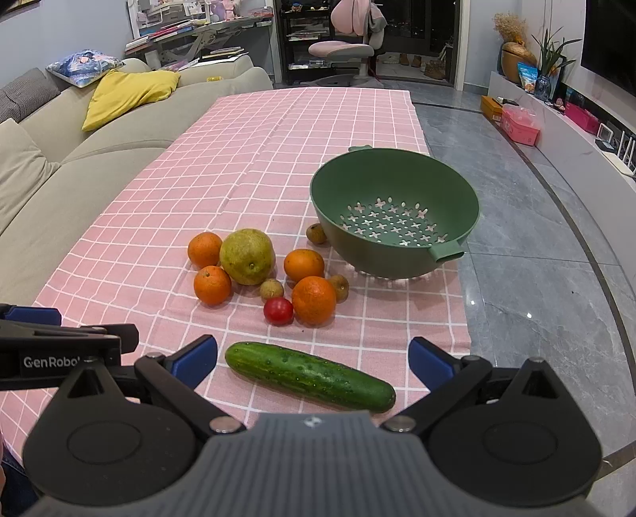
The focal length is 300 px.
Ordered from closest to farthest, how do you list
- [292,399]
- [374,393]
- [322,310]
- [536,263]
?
[374,393], [292,399], [322,310], [536,263]

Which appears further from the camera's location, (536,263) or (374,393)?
(536,263)

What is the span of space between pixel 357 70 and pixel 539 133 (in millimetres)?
1613

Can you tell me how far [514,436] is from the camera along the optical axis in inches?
1.76

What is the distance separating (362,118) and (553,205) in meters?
1.07

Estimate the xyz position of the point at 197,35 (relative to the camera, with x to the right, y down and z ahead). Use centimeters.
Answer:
(-74.2, -146.6, 133.2)

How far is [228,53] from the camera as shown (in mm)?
1266

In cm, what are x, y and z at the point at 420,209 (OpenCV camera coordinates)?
(15.1, -8.4, 40.3)

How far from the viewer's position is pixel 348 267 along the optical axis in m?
0.35

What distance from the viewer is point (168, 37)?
3.922 ft

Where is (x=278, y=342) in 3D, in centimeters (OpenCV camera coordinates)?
(-3.8, 7.5, 29.4)

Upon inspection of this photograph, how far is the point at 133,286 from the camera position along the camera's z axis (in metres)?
0.35

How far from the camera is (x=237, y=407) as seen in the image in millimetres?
250

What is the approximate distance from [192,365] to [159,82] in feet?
4.71

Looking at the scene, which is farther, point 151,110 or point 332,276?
point 151,110

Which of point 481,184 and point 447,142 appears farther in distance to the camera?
point 447,142

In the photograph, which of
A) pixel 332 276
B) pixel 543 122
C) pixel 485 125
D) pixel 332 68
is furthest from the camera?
pixel 332 68

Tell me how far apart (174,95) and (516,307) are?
1516mm

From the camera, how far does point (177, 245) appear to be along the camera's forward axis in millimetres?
400

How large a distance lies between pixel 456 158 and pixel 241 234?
136.4cm

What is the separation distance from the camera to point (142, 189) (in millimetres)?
528

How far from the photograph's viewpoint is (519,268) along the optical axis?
832 millimetres

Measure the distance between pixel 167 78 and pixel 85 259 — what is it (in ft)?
3.84
